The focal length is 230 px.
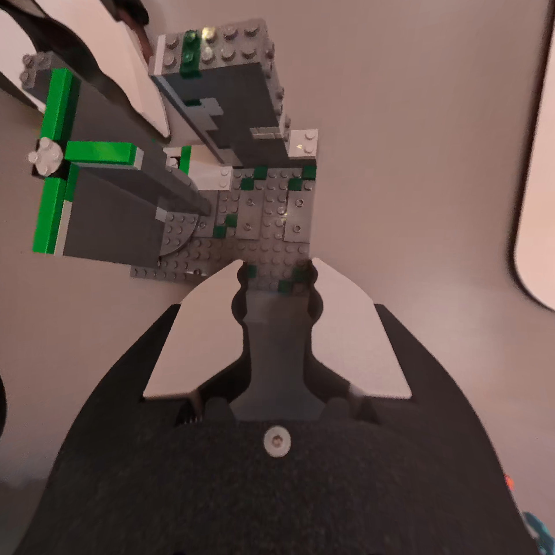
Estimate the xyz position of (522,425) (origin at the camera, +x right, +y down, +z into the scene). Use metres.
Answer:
(0.126, 0.076, 0.119)

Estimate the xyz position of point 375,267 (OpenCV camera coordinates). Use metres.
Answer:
(0.059, -0.006, 0.140)

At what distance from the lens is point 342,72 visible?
15.2 cm

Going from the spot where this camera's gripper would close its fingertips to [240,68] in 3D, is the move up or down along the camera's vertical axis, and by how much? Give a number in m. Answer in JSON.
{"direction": "up", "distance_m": 0.068}

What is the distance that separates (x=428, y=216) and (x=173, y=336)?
14.6 centimetres

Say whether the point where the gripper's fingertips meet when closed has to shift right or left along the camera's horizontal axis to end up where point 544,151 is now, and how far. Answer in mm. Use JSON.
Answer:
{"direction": "right", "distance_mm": 140}

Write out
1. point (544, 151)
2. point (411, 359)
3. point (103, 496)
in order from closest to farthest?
point (103, 496)
point (411, 359)
point (544, 151)

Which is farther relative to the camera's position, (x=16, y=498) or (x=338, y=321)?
(x=16, y=498)

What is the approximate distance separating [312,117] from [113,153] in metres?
0.12

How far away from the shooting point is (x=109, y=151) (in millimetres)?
95

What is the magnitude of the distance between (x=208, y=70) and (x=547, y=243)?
178 mm

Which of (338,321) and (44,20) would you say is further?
(44,20)

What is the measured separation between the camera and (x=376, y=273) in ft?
0.46

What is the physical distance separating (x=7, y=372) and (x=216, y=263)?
0.20 meters

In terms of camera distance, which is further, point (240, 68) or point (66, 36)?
point (66, 36)

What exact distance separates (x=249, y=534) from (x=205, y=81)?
5.25 inches

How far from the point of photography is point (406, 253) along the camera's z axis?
0.14 m

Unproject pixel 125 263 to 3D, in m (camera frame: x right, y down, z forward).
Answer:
(-0.089, -0.008, 0.136)

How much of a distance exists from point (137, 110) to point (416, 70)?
175 mm

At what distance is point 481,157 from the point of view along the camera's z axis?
132 mm

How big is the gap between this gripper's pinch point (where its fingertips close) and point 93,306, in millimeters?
150

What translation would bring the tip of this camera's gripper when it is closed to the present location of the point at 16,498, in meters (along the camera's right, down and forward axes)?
(-0.203, 0.181, 0.037)

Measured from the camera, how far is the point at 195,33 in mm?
87

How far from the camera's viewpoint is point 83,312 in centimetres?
18.1

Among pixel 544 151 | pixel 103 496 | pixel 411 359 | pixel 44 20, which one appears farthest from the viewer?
pixel 44 20

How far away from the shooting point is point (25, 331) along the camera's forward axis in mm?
191

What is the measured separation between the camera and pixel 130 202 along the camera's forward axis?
0.425 feet
